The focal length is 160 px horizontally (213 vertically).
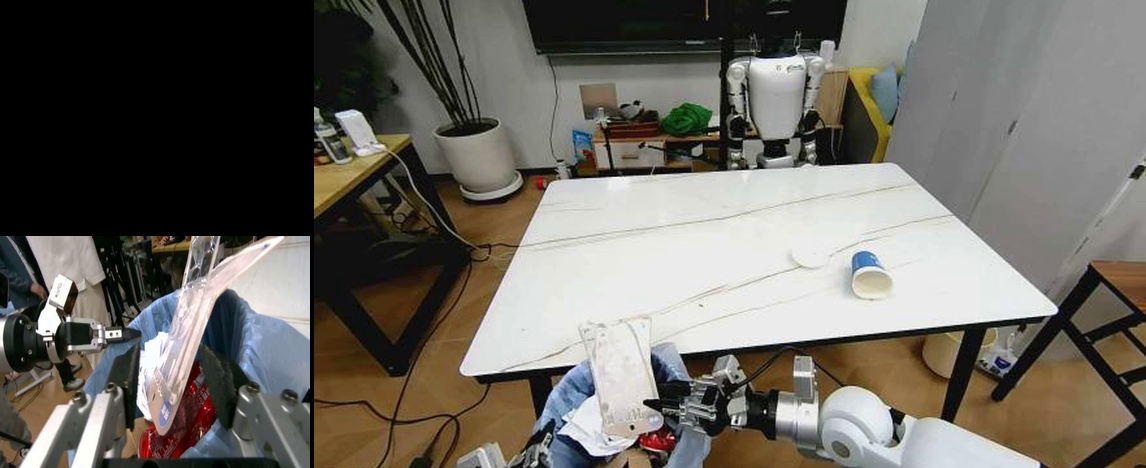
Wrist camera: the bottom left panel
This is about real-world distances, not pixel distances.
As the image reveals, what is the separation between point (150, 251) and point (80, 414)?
2378 mm

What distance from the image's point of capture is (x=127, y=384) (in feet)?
0.299

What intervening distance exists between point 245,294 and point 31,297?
1.559 metres

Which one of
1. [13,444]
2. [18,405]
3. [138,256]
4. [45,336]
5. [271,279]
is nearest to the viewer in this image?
[45,336]

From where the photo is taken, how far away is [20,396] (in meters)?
2.006

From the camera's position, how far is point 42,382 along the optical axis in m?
2.097

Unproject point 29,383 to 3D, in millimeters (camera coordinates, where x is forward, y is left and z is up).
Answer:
(2057, 1634, -291)

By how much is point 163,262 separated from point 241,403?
7.194 feet

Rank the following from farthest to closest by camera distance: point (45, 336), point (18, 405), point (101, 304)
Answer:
point (18, 405), point (101, 304), point (45, 336)

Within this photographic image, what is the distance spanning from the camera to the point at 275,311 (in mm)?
300

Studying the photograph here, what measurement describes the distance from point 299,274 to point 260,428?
1.439 feet

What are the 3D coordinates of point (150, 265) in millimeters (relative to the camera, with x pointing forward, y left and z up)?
(2159, 39, 916)

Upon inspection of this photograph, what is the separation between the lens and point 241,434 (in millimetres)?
86

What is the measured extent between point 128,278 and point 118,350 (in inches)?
107.63

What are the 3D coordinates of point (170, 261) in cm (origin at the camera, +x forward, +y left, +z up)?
(203.8, -22.3, 90.3)

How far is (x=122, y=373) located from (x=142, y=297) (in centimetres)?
304.7

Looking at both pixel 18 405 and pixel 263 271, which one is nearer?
pixel 263 271

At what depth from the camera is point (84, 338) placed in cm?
23.6

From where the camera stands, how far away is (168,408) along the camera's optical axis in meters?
0.150

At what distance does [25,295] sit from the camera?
1271 mm

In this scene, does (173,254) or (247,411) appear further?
(173,254)

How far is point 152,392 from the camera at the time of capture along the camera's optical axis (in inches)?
7.96

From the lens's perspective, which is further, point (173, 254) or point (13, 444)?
point (173, 254)
